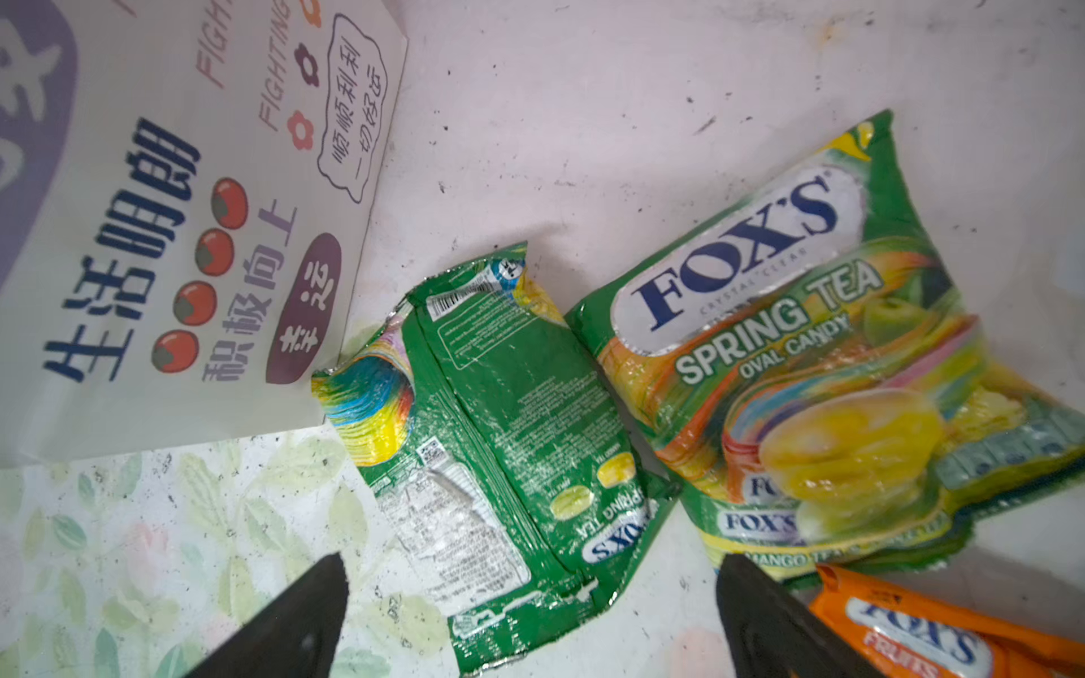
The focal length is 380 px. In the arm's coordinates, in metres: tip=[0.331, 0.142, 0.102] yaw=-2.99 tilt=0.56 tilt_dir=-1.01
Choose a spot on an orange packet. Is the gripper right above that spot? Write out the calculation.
Orange packet: at (915, 637)
Going straight down, the gripper lands at: (571, 495)
Gap right in the picture ≈ 0.117 m
Gap up in the picture ≈ -0.036 m
Picture right, in the arm's axes = (cos(yaw), sin(yaw)) = (cos(-2.99), sin(-2.99)) = (-0.989, -0.151)
Picture up, in the arm's axes = (-sin(yaw), cos(yaw)) = (0.151, -0.989)
Move = gap right × picture right + gap up × picture up = 0.117 × (-0.989, -0.151) + (-0.036) × (0.151, -0.989) = (-0.121, 0.018) m
Target = tip + move = (0.331, 0.142) + (-0.121, 0.018) = (0.210, 0.160) m
Length of the move = √((-0.121)² + 0.018²) = 0.122 m
Lined up (within 0.02 m)? 0.122 ≥ 0.02, so no
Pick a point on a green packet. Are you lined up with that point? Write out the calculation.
Green packet: at (498, 440)
Going straight down, the gripper lands at: (571, 495)
Gap right in the picture ≈ -0.030 m
Gap up in the picture ≈ 0.021 m
Picture right, in the arm's axes = (cos(yaw), sin(yaw)) = (cos(-2.99), sin(-2.99)) = (-0.989, -0.151)
Picture up, in the arm's axes = (-sin(yaw), cos(yaw)) = (0.151, -0.989)
Move = gap right × picture right + gap up × picture up = -0.030 × (-0.989, -0.151) + 0.021 × (0.151, -0.989) = (0.033, -0.016) m
Target = tip + move = (0.331, 0.142) + (0.033, -0.016) = (0.364, 0.126) m
Length of the move = √(0.033² + (-0.016)²) = 0.037 m
Lined up (within 0.02 m)? 0.037 ≥ 0.02, so no
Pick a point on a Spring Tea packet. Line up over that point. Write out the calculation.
Spring Tea packet: at (793, 364)
Going straight down, the gripper lands at: (571, 495)
Gap right in the picture ≈ 0.077 m
Gap up in the picture ≈ 0.050 m
Picture right, in the arm's axes = (cos(yaw), sin(yaw)) = (cos(-2.99), sin(-2.99)) = (-0.989, -0.151)
Picture up, in the arm's axes = (-sin(yaw), cos(yaw)) = (0.151, -0.989)
Move = gap right × picture right + gap up × picture up = 0.077 × (-0.989, -0.151) + 0.050 × (0.151, -0.989) = (-0.069, -0.061) m
Target = tip + move = (0.331, 0.142) + (-0.069, -0.061) = (0.262, 0.081) m
Length of the move = √((-0.069)² + (-0.061)²) = 0.092 m
Lined up before moving (within 0.02 m)? 0.092 ≥ 0.02, so no
